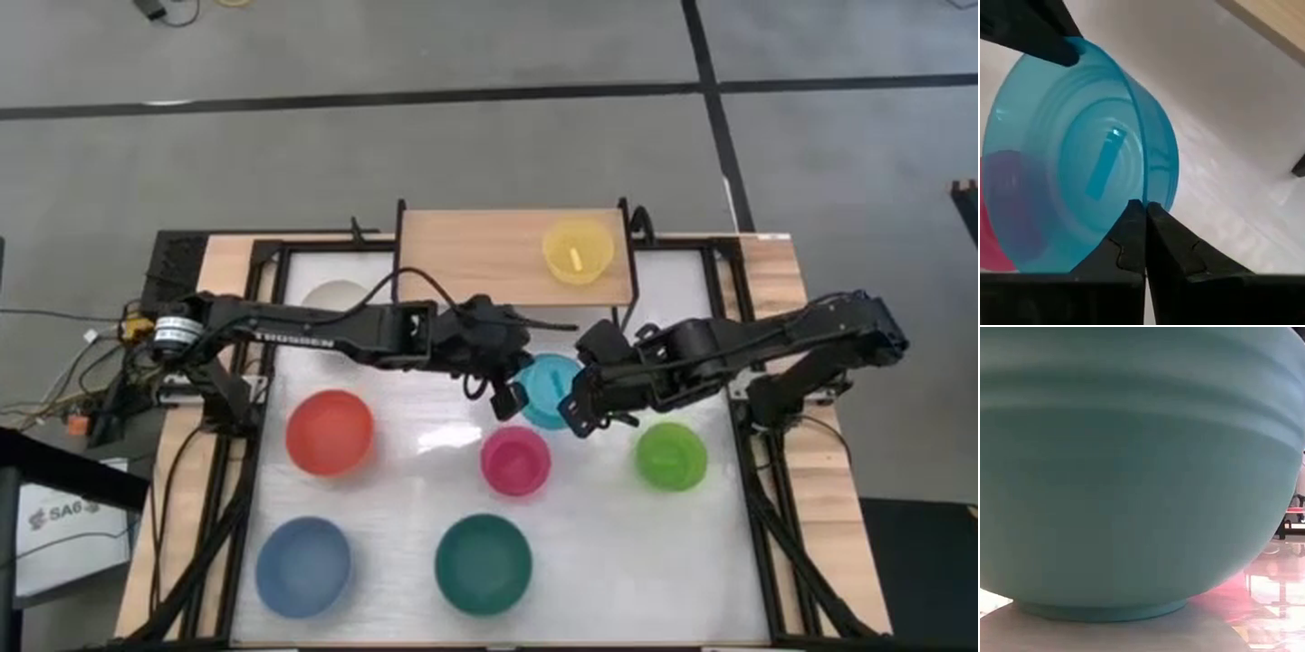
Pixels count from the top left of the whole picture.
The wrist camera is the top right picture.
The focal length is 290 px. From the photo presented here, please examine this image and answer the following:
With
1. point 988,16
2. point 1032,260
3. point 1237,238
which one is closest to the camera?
point 988,16

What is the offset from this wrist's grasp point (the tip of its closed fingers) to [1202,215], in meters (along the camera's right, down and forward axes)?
(0.067, 0.041, 0.229)

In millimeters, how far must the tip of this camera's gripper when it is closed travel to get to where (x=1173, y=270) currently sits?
46

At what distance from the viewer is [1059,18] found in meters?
0.130

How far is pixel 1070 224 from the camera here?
0.540 feet

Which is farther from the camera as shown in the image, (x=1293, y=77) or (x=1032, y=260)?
(x=1293, y=77)

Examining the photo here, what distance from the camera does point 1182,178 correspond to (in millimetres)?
346

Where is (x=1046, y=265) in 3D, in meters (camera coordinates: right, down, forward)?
(-0.051, 0.055, 0.149)

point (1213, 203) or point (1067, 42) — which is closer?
point (1067, 42)

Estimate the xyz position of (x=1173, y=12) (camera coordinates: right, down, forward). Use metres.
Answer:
(0.041, -0.201, 0.395)

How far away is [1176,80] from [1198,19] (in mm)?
95

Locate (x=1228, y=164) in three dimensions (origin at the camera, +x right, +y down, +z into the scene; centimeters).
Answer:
(10.0, 0.3, 35.2)

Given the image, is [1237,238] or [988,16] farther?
[1237,238]

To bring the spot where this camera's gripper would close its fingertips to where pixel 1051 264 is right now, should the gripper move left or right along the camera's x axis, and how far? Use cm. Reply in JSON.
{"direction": "left", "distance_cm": 4.8}

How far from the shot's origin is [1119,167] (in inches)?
6.36

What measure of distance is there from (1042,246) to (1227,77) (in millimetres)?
313

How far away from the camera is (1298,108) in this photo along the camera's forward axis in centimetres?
37.2

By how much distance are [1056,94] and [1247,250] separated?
0.273m

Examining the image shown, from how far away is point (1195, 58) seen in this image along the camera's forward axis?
38.1cm

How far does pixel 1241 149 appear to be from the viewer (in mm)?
357

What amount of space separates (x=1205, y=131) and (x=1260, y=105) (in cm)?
7.5

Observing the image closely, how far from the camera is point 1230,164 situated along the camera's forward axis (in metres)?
0.353

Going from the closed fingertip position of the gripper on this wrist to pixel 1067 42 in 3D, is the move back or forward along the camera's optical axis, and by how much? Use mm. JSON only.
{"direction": "forward", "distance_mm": 27}

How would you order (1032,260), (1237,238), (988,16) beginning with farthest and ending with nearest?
(1237,238)
(1032,260)
(988,16)

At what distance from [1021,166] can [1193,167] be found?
226 mm

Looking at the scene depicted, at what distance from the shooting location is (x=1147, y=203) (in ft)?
0.335

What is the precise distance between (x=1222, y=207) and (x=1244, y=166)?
0.056m
